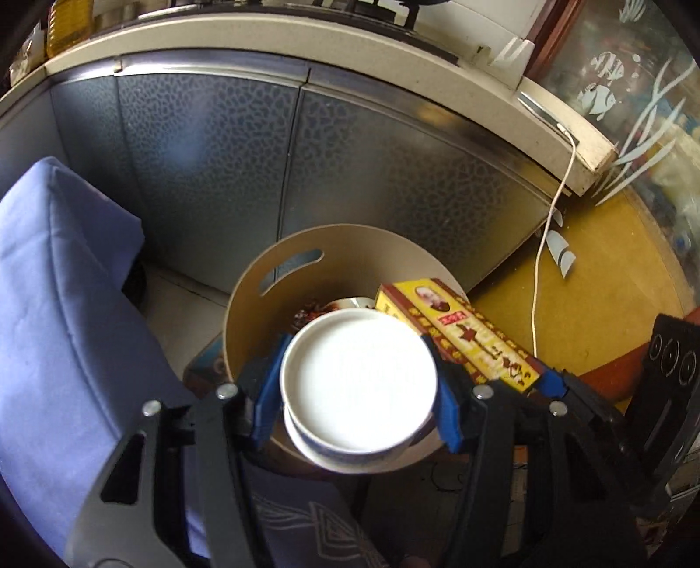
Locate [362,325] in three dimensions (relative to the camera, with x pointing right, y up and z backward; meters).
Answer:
(0.004, -0.018, -0.102)

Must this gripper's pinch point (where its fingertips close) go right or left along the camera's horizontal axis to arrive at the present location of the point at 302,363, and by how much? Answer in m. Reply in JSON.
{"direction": "left", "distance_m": 0.018}

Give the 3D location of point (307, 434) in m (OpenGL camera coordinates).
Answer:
(-0.015, -0.051, -0.077)

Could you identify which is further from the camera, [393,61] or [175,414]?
[393,61]

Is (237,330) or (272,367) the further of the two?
(237,330)

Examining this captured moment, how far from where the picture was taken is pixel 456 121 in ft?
0.802

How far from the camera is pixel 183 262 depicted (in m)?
0.651

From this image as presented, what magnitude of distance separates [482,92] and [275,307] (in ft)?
0.997

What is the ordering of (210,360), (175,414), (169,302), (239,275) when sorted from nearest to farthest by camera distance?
1. (175,414)
2. (210,360)
3. (239,275)
4. (169,302)

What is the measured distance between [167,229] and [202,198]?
8.10 inches

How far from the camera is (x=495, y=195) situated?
30.4 cm

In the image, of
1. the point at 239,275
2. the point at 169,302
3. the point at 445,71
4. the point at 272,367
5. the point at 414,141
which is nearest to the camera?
the point at 272,367

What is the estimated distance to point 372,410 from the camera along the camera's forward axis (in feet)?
0.276

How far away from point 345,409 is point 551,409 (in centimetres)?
7.1

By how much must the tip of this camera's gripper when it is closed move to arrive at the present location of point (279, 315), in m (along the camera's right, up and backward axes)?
(-0.076, -0.005, -0.143)

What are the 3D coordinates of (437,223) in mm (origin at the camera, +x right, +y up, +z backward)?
(119, 77, -362)

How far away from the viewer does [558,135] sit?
0.219 meters

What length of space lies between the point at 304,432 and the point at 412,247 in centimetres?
21.1

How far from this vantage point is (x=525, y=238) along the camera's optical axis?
34.1 centimetres

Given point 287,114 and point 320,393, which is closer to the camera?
point 320,393

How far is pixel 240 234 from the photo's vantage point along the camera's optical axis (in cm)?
48.6

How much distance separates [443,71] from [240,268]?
55.6cm

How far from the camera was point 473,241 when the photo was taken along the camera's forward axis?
1.225ft

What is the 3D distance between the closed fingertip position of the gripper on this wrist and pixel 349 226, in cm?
14.8

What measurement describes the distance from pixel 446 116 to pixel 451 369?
0.266 metres

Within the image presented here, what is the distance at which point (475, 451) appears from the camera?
0.205ft

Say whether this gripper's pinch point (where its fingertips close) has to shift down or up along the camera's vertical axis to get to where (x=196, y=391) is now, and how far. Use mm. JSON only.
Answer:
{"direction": "down", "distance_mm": 125}
